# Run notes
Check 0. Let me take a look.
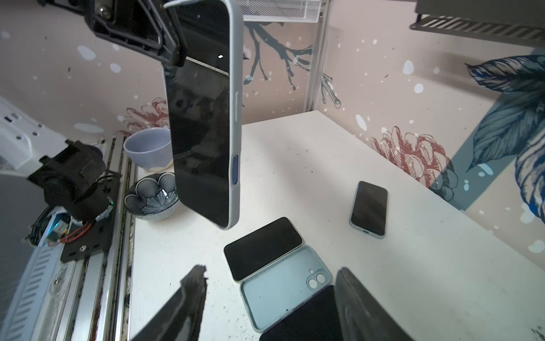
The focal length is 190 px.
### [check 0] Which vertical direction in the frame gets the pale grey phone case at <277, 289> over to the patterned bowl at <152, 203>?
up

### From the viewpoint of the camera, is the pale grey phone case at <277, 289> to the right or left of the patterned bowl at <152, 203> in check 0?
right

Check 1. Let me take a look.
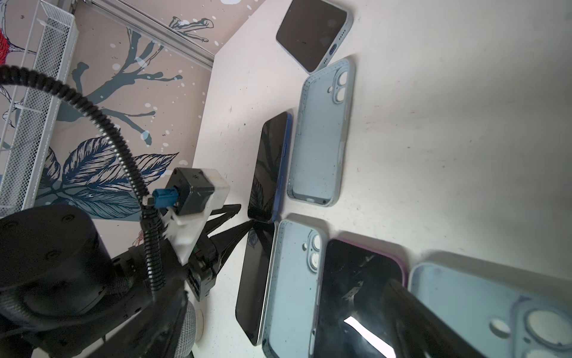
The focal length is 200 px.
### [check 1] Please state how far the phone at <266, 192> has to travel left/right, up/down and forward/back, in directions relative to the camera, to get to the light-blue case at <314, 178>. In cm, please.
right 5.9 cm, up 1.9 cm and back 5.0 cm

